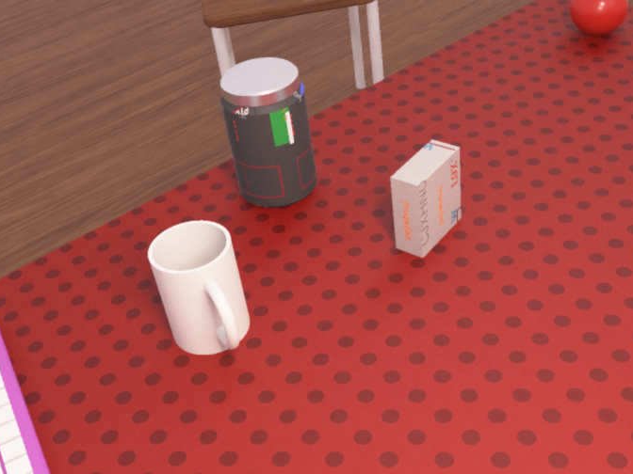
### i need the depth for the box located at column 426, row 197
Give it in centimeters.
Approx. 71.6 centimeters

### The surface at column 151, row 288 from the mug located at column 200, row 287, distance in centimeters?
Approx. 13.4 centimeters

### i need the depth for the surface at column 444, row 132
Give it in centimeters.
Approx. 90.8 centimeters

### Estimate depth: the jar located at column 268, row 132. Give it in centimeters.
Approx. 77.6 centimeters

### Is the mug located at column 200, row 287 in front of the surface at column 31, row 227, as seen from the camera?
Yes

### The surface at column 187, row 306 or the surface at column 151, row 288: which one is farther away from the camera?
The surface at column 151, row 288

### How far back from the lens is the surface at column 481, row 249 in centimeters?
Approx. 74.7 centimeters

